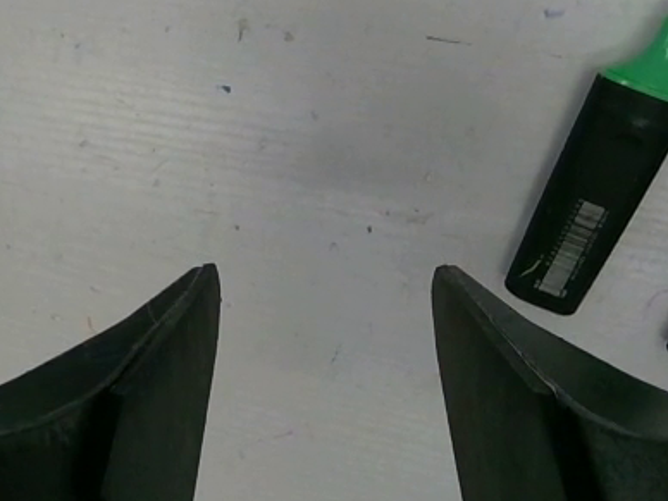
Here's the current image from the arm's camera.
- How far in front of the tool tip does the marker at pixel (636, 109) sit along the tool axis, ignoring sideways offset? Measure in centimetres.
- 4.8 centimetres.
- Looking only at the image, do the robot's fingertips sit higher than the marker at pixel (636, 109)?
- No.
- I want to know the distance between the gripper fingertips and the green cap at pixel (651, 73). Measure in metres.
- 0.105 metres.
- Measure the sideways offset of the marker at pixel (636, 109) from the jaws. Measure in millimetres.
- 85 millimetres right.
